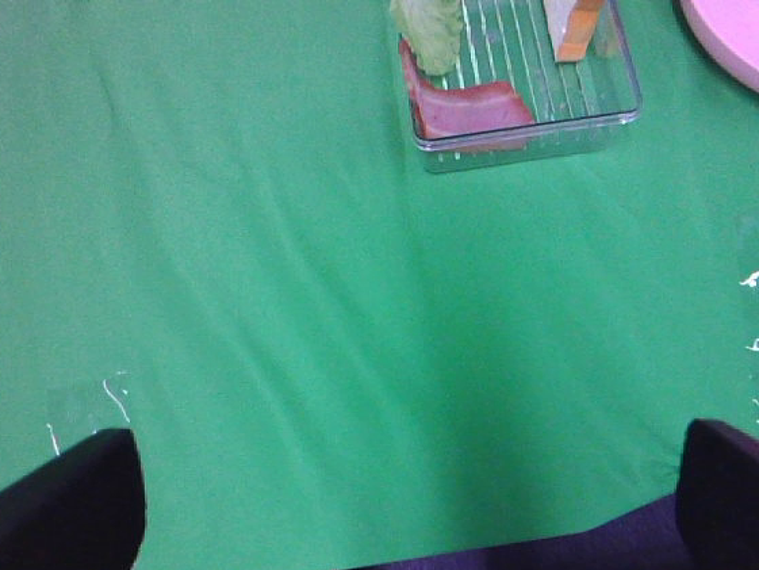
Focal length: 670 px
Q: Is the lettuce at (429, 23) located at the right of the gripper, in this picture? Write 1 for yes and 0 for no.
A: 1
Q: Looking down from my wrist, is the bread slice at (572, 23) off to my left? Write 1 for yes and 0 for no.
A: 0
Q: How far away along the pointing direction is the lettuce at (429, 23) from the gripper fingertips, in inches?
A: 15.3 inches
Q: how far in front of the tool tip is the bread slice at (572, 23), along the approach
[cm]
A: 34.9 centimetres
